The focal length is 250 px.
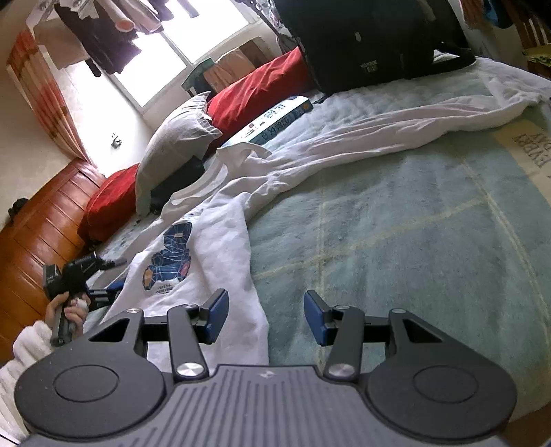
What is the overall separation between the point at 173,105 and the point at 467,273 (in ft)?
9.317

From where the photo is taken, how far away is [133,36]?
5.015ft

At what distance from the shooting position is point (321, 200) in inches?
10.66

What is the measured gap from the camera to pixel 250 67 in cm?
157.0

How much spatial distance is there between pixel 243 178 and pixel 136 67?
2797mm

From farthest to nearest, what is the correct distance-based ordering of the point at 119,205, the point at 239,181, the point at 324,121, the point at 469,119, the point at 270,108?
the point at 119,205, the point at 270,108, the point at 324,121, the point at 239,181, the point at 469,119

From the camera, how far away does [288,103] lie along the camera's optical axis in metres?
0.605

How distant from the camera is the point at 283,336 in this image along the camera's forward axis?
18.6 centimetres

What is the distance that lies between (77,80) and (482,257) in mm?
2977

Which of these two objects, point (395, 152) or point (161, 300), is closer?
point (395, 152)

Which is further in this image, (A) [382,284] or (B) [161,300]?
(B) [161,300]

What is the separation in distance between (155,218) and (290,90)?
1.895 feet

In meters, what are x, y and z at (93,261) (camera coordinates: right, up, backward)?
(-0.342, -0.050, -0.423)

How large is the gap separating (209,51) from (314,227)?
8.442 feet

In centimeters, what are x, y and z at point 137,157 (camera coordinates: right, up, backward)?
(-127.6, 77.4, -222.3)

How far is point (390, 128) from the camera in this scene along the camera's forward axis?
0.832ft

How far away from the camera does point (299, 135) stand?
0.451m

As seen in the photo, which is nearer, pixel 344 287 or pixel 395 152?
pixel 344 287

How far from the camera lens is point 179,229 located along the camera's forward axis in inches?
16.39

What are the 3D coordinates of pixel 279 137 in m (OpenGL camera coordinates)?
(0.027, 0.208, -0.510)

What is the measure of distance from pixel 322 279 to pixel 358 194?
99 millimetres

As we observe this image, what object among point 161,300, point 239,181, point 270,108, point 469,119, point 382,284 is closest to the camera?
point 382,284

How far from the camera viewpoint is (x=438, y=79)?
1.034 ft
